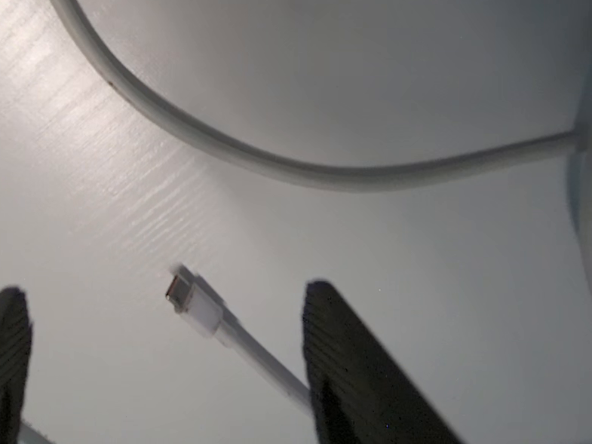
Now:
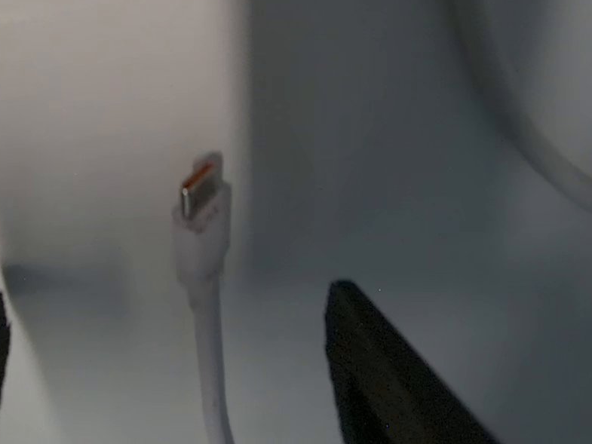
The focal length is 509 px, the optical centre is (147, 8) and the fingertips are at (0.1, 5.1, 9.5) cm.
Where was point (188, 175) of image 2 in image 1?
[168, 285]
